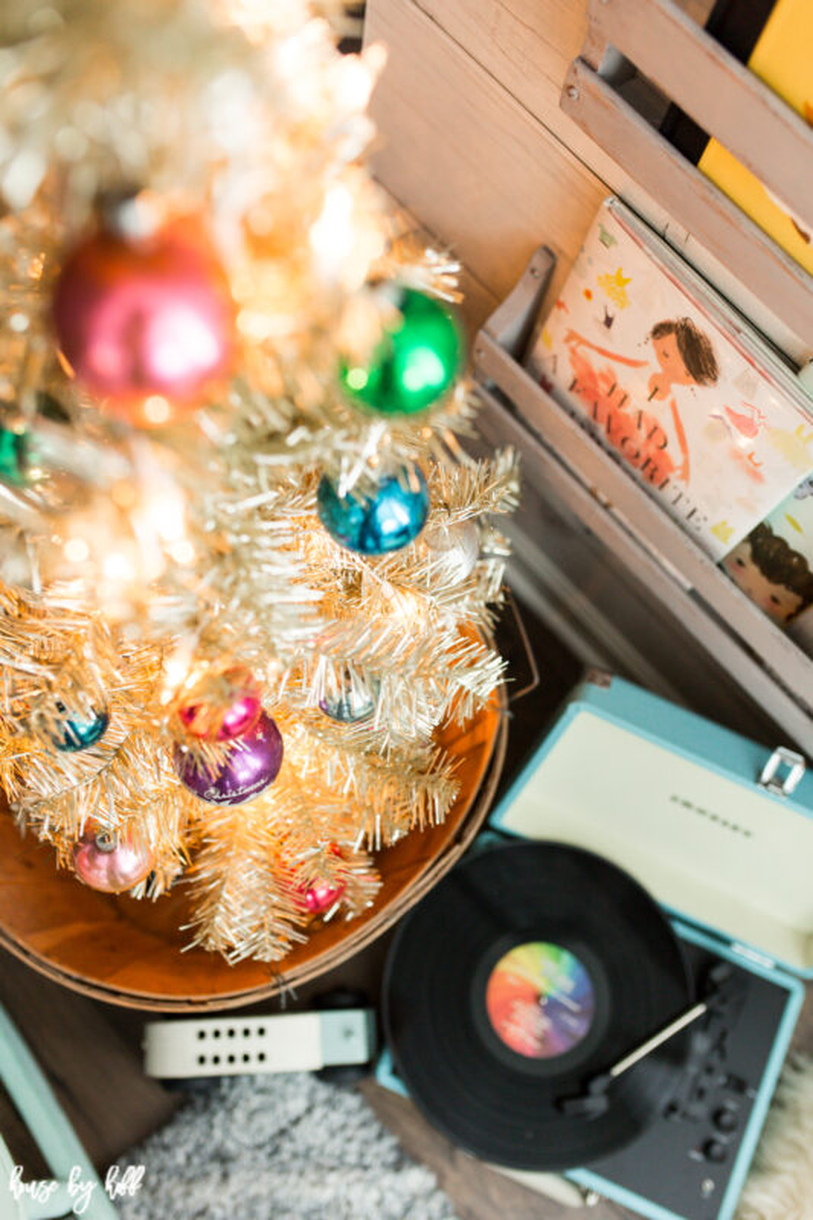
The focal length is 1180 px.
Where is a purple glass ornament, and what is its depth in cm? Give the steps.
Position in the image: (238, 767)
Edges: (189, 790), (281, 744)
Size in the image = √((281 - 189)² + (790 - 744)²) = 103 px
Real size ≈ 6.4 cm
Distance = focal length × real size / size in the image = 1180 × 6.4 / 103 = 73.3 cm
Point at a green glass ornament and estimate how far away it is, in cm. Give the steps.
Position in the image: (409, 359)
Edges: (369, 407), (449, 311)
Size in the image = √((449 - 369)² + (407 - 311)²) = 125 px
Real size ≈ 5.4 cm
Distance = focal length × real size / size in the image = 1180 × 5.4 / 125 = 51.0 cm
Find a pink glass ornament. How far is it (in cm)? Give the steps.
Position in the image: (144, 314)
Edges: (55, 325), (231, 305)
Size in the image = √((231 - 55)² + (325 - 305)²) = 177 px
Real size ≈ 6.7 cm
Distance = focal length × real size / size in the image = 1180 × 6.7 / 177 = 44.7 cm
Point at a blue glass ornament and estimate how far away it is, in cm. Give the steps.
Position in the image: (375, 513)
Edges: (321, 520), (427, 505)
Size in the image = √((427 - 321)² + (520 - 505)²) = 107 px
Real size ≈ 5.6 cm
Distance = focal length × real size / size in the image = 1180 × 5.6 / 107 = 61.8 cm
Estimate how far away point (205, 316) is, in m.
0.452
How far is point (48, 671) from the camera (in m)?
0.668
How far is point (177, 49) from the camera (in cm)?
43.0
